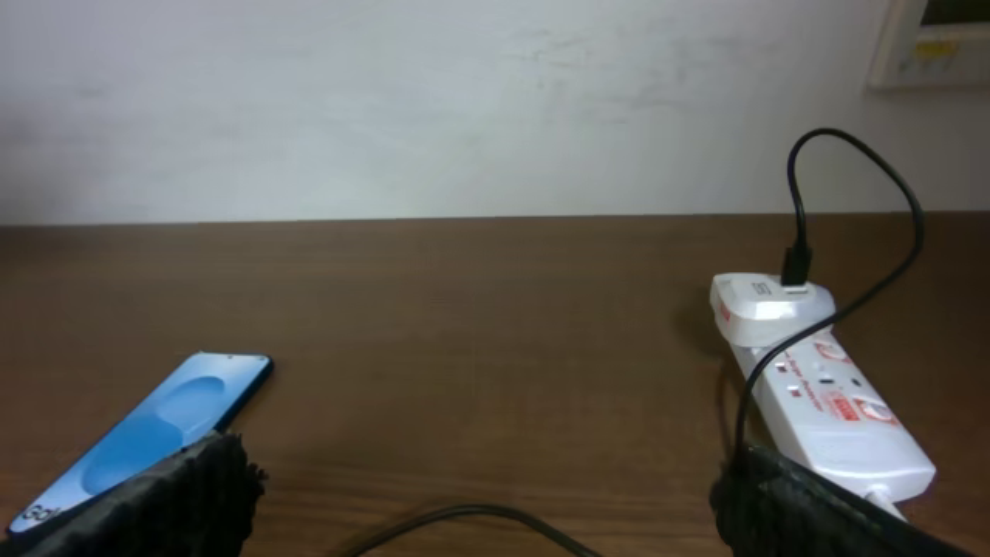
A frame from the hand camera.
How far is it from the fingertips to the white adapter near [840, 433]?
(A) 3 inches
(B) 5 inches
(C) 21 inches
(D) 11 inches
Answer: D
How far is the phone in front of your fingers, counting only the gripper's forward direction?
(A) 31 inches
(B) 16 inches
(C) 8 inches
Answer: C
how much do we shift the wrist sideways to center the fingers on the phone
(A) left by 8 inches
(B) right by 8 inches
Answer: A
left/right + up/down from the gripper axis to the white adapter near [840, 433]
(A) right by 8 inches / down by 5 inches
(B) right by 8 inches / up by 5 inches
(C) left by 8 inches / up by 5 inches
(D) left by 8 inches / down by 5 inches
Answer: A
